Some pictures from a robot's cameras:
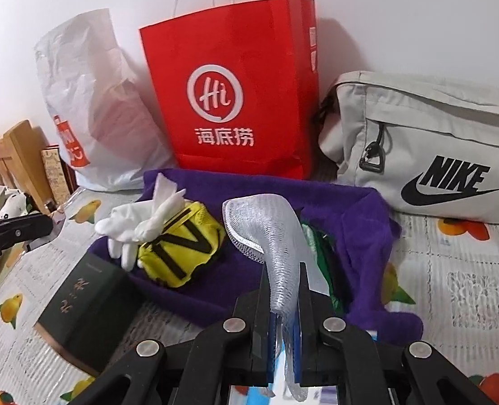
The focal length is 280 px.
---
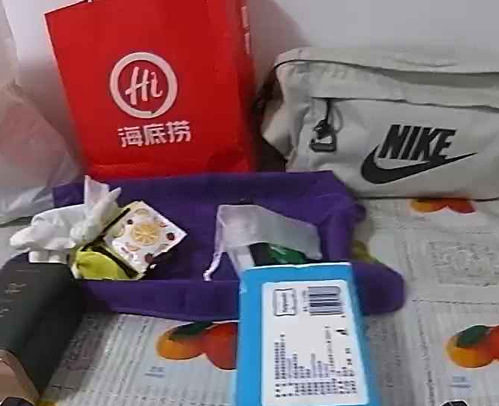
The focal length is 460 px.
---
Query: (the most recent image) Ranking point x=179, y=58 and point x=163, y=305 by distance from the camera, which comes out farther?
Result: Point x=179, y=58.
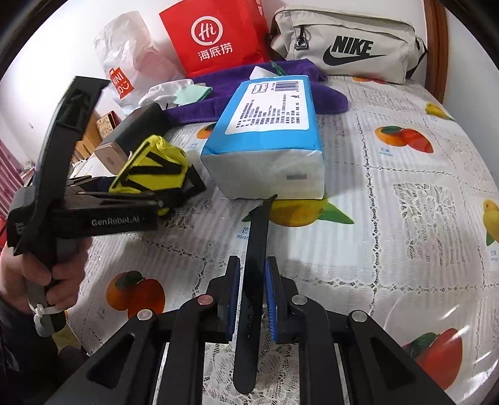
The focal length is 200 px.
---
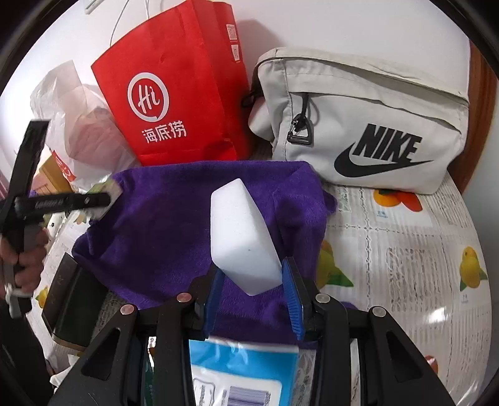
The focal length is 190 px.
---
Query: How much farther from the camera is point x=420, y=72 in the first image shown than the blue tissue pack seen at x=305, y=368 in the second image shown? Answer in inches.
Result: 2.4 in.
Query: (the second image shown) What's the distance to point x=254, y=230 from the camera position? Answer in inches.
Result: 17.2 in.
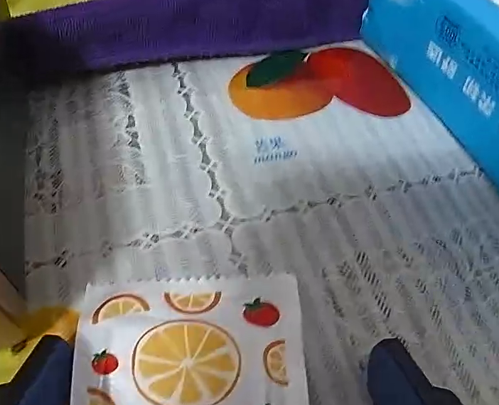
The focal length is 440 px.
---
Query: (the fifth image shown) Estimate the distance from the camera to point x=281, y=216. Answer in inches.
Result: 5.7 in.
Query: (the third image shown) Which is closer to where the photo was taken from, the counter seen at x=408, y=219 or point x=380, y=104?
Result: The counter seen at x=408, y=219.
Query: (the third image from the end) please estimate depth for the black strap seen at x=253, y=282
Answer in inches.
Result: 4.2 in.
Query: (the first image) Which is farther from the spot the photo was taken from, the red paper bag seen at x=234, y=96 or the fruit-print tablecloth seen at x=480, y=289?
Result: The red paper bag.
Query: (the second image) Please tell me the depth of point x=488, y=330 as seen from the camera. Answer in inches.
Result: 14.0 in.
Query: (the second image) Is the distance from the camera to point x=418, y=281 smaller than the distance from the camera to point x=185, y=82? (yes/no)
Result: Yes.
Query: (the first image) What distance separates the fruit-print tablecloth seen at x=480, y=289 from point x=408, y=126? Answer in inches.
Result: 8.6 in.
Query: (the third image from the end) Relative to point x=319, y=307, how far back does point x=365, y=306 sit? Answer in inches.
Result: 1.1 in.
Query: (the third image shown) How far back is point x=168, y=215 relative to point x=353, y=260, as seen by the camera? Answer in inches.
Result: 2.8 in.
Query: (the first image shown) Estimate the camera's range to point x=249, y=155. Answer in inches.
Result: 15.6 in.
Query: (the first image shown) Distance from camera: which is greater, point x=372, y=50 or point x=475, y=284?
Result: Point x=372, y=50.
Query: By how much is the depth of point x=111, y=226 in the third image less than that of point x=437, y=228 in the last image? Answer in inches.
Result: 1.6 in.
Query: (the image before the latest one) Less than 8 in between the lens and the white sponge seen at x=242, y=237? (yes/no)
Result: Yes.
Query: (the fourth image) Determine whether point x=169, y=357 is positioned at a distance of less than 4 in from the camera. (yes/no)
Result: Yes.
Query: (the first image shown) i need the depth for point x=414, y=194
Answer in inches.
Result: 12.1 in.
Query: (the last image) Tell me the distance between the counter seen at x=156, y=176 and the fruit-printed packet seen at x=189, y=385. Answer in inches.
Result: 3.0 in.
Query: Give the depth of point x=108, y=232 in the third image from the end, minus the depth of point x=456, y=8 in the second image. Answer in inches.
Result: -18.5 in.
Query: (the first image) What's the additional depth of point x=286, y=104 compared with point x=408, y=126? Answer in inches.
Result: 1.9 in.
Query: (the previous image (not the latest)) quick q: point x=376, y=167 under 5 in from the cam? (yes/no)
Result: No.
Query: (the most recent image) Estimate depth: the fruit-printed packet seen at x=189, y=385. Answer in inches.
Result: 4.3 in.
